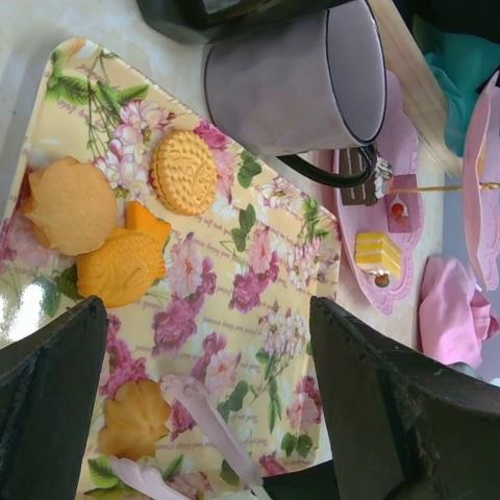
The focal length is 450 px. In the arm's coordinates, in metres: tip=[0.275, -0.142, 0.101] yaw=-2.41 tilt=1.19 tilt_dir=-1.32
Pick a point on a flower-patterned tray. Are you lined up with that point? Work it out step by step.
Flower-patterned tray: at (214, 327)
Going straight down, the gripper lands at: (64, 304)
Offset right in the picture ≈ 0.106 m
Offset up in the picture ≈ -0.016 m
Picture right, in the arm's axes = (cos(yaw), sin(yaw)) = (cos(-2.41), sin(-2.41)) = (-0.744, -0.668)
Picture up, in the arm's axes = (-sin(yaw), cos(yaw)) = (0.668, -0.744)
Move = offset right × picture right + offset up × picture up = 0.106 × (-0.744, -0.668) + (-0.016) × (0.668, -0.744) = (-0.090, -0.059) m
Target = tip + move = (0.275, -0.142) + (-0.090, -0.059) = (0.185, -0.201) m
Distance to move = √((-0.090)² + (-0.059)²) = 0.108 m
Lined up (within 0.02 m)? 0.108 ≥ 0.02, so no
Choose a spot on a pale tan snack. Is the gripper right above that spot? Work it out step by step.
Pale tan snack: at (182, 161)
Going straight down, the gripper lands at: (64, 304)
Offset right in the picture ≈ 0.062 m
Offset up in the picture ≈ 0.078 m
Picture right, in the arm's axes = (cos(yaw), sin(yaw)) = (cos(-2.41), sin(-2.41)) = (-0.744, -0.668)
Picture up, in the arm's axes = (-sin(yaw), cos(yaw)) = (0.668, -0.744)
Move = offset right × picture right + offset up × picture up = 0.062 × (-0.744, -0.668) + 0.078 × (0.668, -0.744) = (0.006, -0.099) m
Target = tip + move = (0.275, -0.142) + (0.006, -0.099) = (0.281, -0.241) m
Distance to move = √(0.006² + (-0.099)²) = 0.099 m
Lined up (within 0.02 m)? 0.099 ≥ 0.02, so no
